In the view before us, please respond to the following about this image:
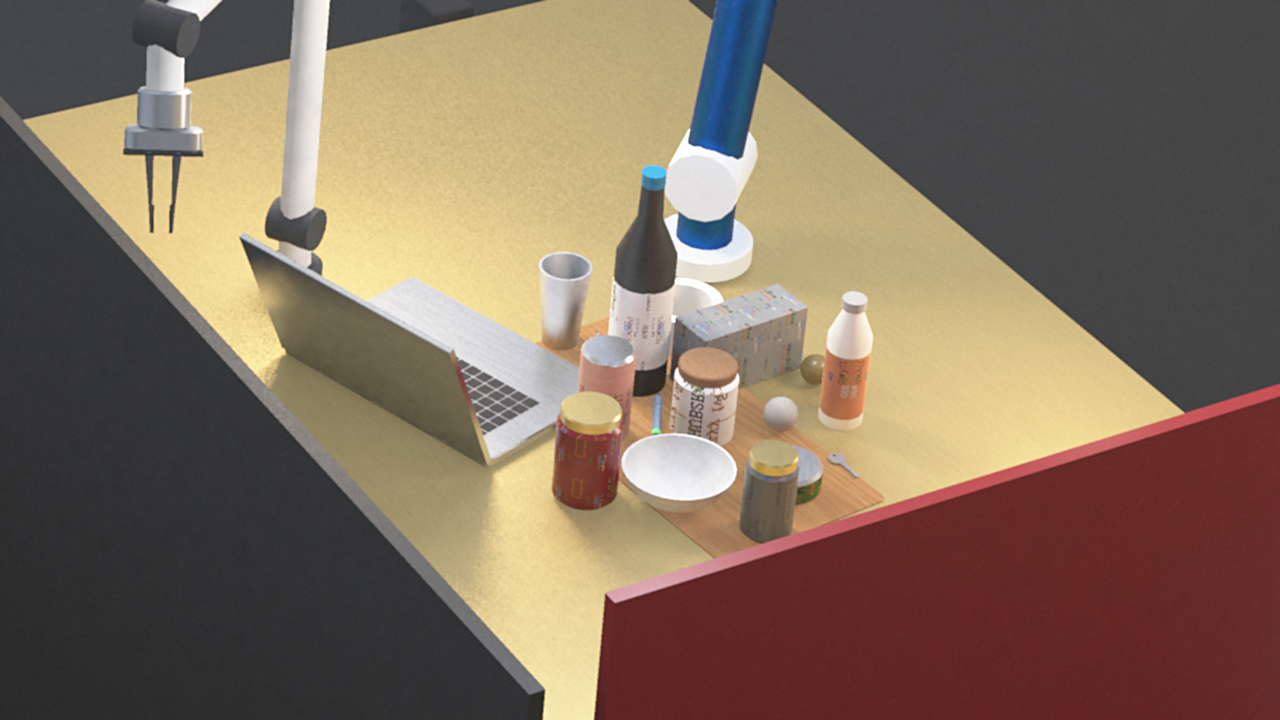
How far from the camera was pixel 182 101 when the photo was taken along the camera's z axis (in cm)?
490.7

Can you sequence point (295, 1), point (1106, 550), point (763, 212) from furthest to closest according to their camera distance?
point (763, 212), point (295, 1), point (1106, 550)

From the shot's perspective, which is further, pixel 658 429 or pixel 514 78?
pixel 514 78

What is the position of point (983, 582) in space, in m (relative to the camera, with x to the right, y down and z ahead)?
(0.385, 0.249, 4.736)

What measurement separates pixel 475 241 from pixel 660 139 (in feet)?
1.243

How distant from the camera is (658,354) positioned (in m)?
5.181

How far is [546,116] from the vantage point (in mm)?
5762

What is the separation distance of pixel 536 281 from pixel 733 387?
0.429 meters

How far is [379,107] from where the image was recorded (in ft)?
18.856

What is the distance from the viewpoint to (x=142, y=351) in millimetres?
5110

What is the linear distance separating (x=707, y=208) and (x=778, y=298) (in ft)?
0.654

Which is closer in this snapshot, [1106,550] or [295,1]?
[1106,550]

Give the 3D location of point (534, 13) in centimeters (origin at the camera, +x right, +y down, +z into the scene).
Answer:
(-15.0, -49.2, 600.0)

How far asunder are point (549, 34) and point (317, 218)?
768 mm

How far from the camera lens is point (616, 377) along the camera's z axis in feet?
16.585

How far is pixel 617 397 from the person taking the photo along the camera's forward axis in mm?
5073

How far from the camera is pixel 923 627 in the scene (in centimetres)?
471.9

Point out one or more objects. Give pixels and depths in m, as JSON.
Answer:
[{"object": "ball", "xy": [780, 414], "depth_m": 5.138}]
